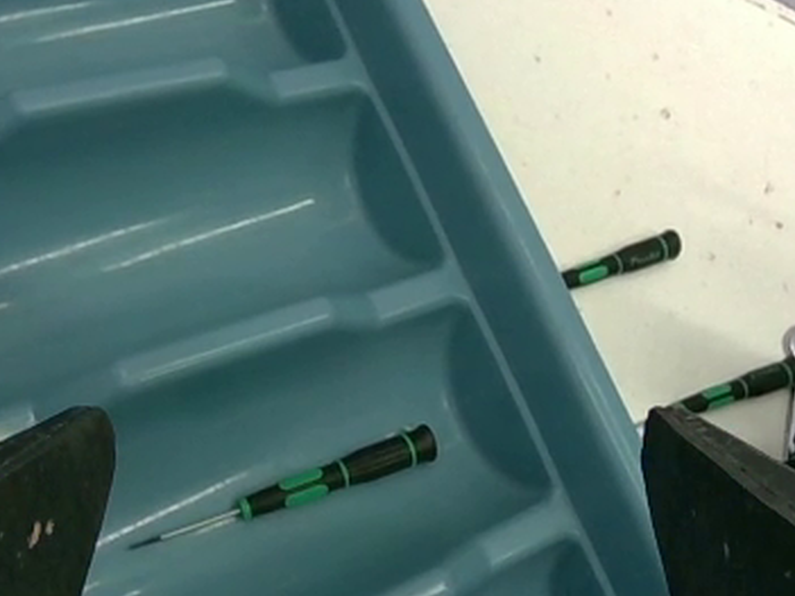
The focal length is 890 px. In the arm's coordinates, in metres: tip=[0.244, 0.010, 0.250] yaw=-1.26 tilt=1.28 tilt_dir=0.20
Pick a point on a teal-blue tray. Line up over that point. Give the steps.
Teal-blue tray: pixel (78, 105)
Going straight down, the gripper lands at: (181, 574)
Error right in the picture ≈ -0.066 m
Error up in the picture ≈ 0.179 m
Picture right, in the arm's axes = (cos(yaw), sin(yaw)) = (cos(-1.26), sin(-1.26)) = (0.306, -0.952)
Picture up, in the arm's axes = (-sin(yaw), cos(yaw)) = (0.952, 0.306)
Move = error right × picture right + error up × picture up = -0.066 × (0.306, -0.952) + 0.179 × (0.952, 0.306) = (0.150, 0.118) m
Target = tip + move = (0.244, 0.010) + (0.150, 0.118) = (0.394, 0.128) m
Distance to move = √(0.150² + 0.118²) = 0.191 m
Lined up before the move (within 0.02 m)? 0.191 ≥ 0.02, so no
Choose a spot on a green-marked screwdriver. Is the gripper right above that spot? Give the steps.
Green-marked screwdriver: pixel (411, 449)
Going straight down, the gripper lands at: (181, 574)
Error right in the picture ≈ 0.101 m
Error up in the picture ≈ 0.061 m
Picture right, in the arm's axes = (cos(yaw), sin(yaw)) = (cos(-1.26), sin(-1.26)) = (0.306, -0.952)
Picture up, in the arm's axes = (-sin(yaw), cos(yaw)) = (0.952, 0.306)
Move = error right × picture right + error up × picture up = 0.101 × (0.306, -0.952) + 0.061 × (0.952, 0.306) = (0.089, -0.077) m
Target = tip + move = (0.244, 0.010) + (0.089, -0.077) = (0.333, -0.067) m
Distance to move = √(0.089² + (-0.077)²) = 0.118 m
Lined up (within 0.02 m)? 0.118 ≥ 0.02, so no
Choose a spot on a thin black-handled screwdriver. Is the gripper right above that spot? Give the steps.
Thin black-handled screwdriver: pixel (657, 248)
Going straight down, the gripper lands at: (181, 574)
Error right in the picture ≈ 0.263 m
Error up in the picture ≈ 0.200 m
Picture right, in the arm's axes = (cos(yaw), sin(yaw)) = (cos(-1.26), sin(-1.26)) = (0.306, -0.952)
Picture up, in the arm's axes = (-sin(yaw), cos(yaw)) = (0.952, 0.306)
Move = error right × picture right + error up × picture up = 0.263 × (0.306, -0.952) + 0.200 × (0.952, 0.306) = (0.271, -0.189) m
Target = tip + move = (0.244, 0.010) + (0.271, -0.189) = (0.515, -0.179) m
Distance to move = √(0.271² + (-0.189)²) = 0.330 m
Lined up (within 0.02 m)? 0.330 ≥ 0.02, so no
